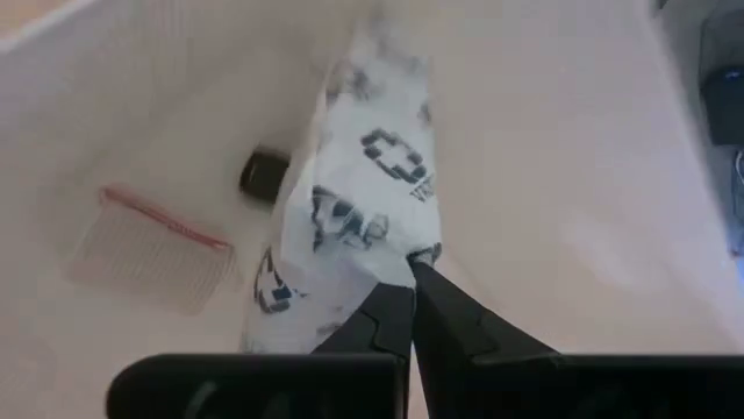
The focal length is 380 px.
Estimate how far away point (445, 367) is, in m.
0.070
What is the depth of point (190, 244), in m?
0.265
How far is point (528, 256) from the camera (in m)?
0.303
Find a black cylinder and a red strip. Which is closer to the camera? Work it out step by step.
Black cylinder: pixel (265, 174), depth ≈ 28.9 cm
Red strip: pixel (152, 247), depth ≈ 25.5 cm
Depths: 25.5 < 28.9
Closer: red strip
